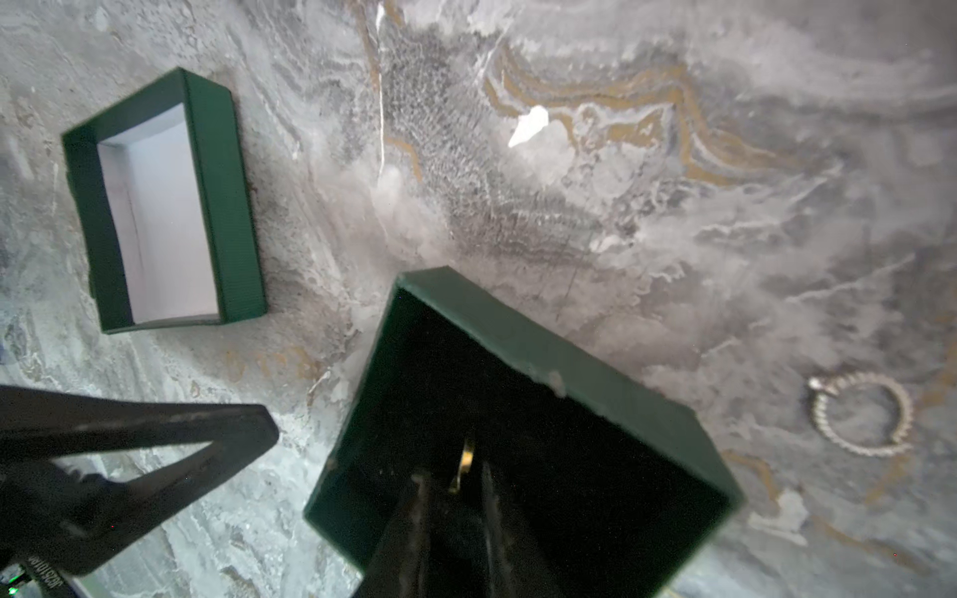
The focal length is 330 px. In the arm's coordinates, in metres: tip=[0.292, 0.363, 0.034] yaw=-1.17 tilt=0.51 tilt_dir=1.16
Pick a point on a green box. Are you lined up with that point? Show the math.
Green box: at (154, 156)
Spot straight below the gripper: (478, 457)
Offset right in the picture ≈ -0.159 m
Offset up in the picture ≈ 0.103 m
Picture right, in the arm's axes = (cos(yaw), sin(yaw)) = (cos(-1.17), sin(-1.17)) = (0.390, -0.921)
Picture up, in the arm's axes = (-sin(yaw), cos(yaw)) = (0.921, 0.390)
Move = offset right × picture right + offset up × picture up = -0.159 × (0.390, -0.921) + 0.103 × (0.921, 0.390) = (0.033, 0.187) m
New position = tip + move = (0.292, 0.363) + (0.033, 0.187) = (0.325, 0.550) m
Distance to move = √(0.033² + 0.187²) = 0.190 m
Lined up (within 0.02 m)? 0.190 ≥ 0.02, so no
